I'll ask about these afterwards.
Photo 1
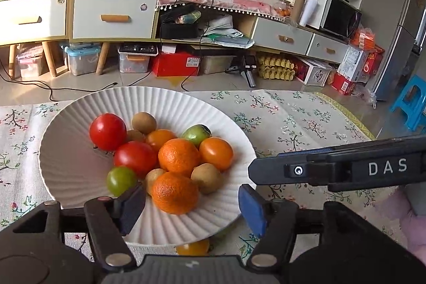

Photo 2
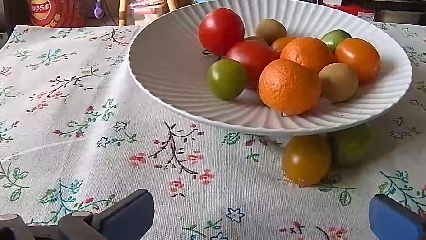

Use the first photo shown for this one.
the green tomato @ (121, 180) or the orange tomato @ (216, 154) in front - the green tomato
